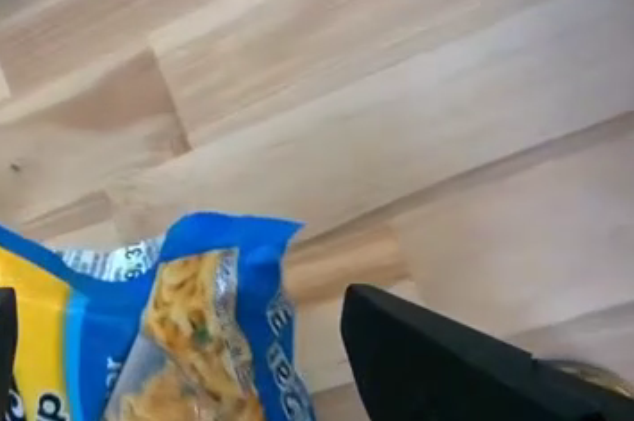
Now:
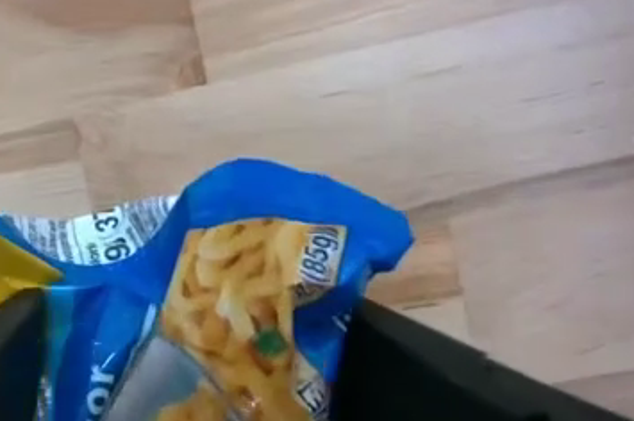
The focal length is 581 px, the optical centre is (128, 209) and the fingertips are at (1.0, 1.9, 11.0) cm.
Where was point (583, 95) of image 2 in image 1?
[475, 111]
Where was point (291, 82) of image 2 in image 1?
[250, 140]
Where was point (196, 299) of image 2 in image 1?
[160, 310]
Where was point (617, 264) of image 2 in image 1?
[532, 237]
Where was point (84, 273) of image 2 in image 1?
[104, 289]
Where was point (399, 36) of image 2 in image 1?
[321, 93]
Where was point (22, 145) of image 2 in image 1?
[72, 213]
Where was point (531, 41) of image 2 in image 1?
[423, 79]
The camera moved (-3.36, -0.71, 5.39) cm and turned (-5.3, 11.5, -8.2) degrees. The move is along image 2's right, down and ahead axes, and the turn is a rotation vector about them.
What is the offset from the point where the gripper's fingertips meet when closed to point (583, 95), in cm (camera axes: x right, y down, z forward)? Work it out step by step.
Same point in image 1: (475, 111)
Lens distortion: small
Corrected for the turn = (475, 111) rotated by (5.3, -11.5, 8.2) degrees = (349, 106)
Shift in x = 349 - 583 = -234 px
Pixels from centre = 349 - 128 = 221 px
Depth = (focal length * move right - pixels from centre * move ahead) / shift = (581 * (-3.36) - 221 * 5.39) / (-234) = (-1952.16 - 1191.19) / (-234) = -3143.35 / (-234) = 13.4 cm
Right of the camera = (x - centre x) * depth / focal length = (583 - 128) * 13.4 / 581 = 10.5 cm
Down from the camera = (y - centre y) * depth / focal length = (95 - 209) * 13.4 / 581 = -2.6 cm
Offset = (right, down, depth) - fingertips = (10.5, -2.6, 13.4) - (1.0, 1.9, 11.0) = (9.5, -4.5, 2.4) cm
Would the fingertips close on that exact spot? no
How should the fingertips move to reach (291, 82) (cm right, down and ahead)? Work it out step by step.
Same point in image 1: (250, 140)
Lens distortion: small
Corrected for the turn = (250, 140) rotated by (5.3, -11.5, 8.2) degrees = (145, 97)
Shift in x = 145 - 291 = -146 px
Pixels from centre = 145 - 128 = 17 px
Depth = (focal length * move right - pixels from centre * move ahead) / shift = (581 * (-3.36) - 17 * 5.39) / (-146) = (-1952.16 - 91.63) / (-146) = -2043.79 / (-146) = 14.0 cm
Right of the camera = (x - centre x) * depth / focal length = (291 - 128) * 14.0 / 581 = 3.9 cm
Down from the camera = (y - centre y) * depth / focal length = (82 - 209) * 14.0 / 581 = -3.1 cm
Offset = (right, down, depth) - fingertips = (3.9, -3.1, 14.0) - (1.0, 1.9, 11.0) = (2.9, -5.0, 3.0) cm
Would the fingertips close on that exact spot? no
